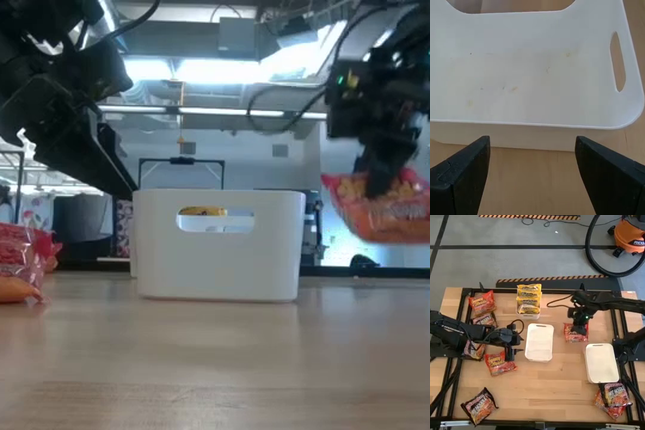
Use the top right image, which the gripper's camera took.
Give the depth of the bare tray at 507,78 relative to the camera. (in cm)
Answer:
Approximately 22.8 centimetres.
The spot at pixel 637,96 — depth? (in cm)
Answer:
Depth: 13.4 centimetres.
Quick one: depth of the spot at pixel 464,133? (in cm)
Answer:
I'd estimate 14.4 centimetres.
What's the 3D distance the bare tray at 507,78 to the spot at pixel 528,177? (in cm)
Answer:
It's about 11.5 centimetres.
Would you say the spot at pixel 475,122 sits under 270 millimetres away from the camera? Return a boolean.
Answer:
True
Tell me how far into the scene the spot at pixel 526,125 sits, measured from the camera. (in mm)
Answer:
Roughly 118 millimetres.
